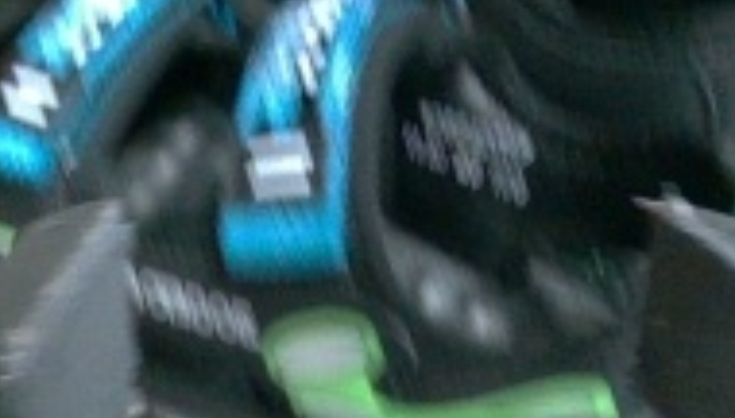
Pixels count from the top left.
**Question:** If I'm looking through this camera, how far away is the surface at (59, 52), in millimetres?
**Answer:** 161 millimetres

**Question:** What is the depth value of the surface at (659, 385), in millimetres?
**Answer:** 103 millimetres

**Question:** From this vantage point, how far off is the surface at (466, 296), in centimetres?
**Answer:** 14.9 centimetres

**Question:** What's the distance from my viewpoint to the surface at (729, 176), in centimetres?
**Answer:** 15.1 centimetres

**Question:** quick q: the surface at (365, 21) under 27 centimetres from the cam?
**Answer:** yep

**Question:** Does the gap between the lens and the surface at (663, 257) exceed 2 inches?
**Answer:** yep

